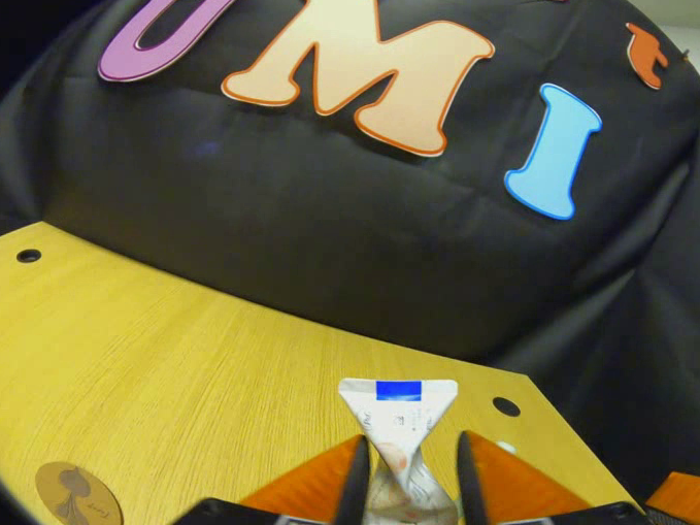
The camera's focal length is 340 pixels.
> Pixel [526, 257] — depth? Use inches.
19.9
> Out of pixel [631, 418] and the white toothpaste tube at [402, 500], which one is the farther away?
pixel [631, 418]
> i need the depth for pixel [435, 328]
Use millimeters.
544
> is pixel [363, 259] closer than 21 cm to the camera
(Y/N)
N
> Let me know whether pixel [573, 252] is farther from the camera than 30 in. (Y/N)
N
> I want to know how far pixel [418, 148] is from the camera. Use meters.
0.446
